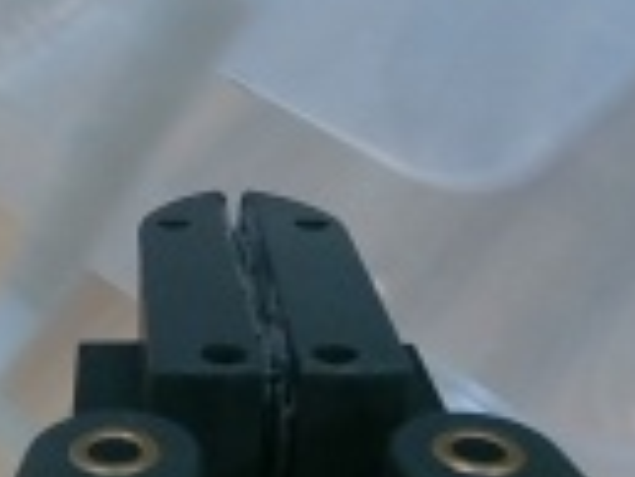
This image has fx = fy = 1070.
How far does the surface at 253,425 lie from the point of view of this shot? In mm, please.

86

I'd like the distance from the camera to the surface at 130,381. In mm, please.

95

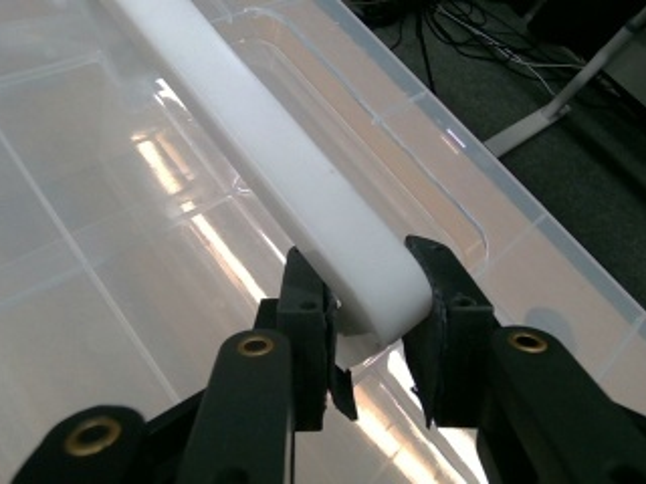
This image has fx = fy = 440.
How far does the surface at 544,83 lie from the point of view of this shot? In mm, please.

1652

I'd like the distance from the camera to the surface at 443,51. In mm, please.

1590

